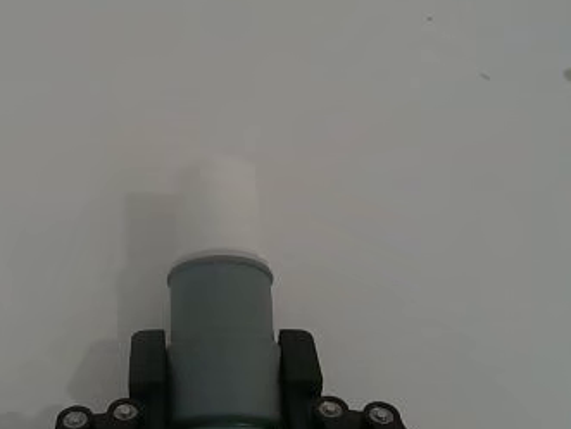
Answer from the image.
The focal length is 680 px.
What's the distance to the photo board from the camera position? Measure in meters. This photo doesn't show any photo board.
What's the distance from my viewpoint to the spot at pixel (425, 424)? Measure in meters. Roughly 0.165 m.
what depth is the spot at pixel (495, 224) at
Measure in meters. The camera is 0.203 m from the spot at pixel (495, 224).
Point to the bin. The camera can't see the bin from here.
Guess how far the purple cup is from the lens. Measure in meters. There isn't a purple cup in this view.
